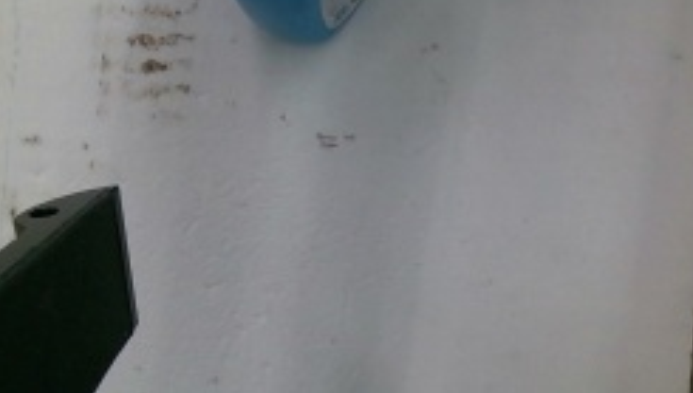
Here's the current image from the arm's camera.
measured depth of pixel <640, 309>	254 millimeters.
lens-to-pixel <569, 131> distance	257 millimeters.
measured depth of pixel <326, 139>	261 millimeters.
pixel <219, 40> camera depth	263 millimeters.
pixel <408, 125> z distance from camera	260 millimeters.
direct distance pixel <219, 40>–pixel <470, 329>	162 millimeters.
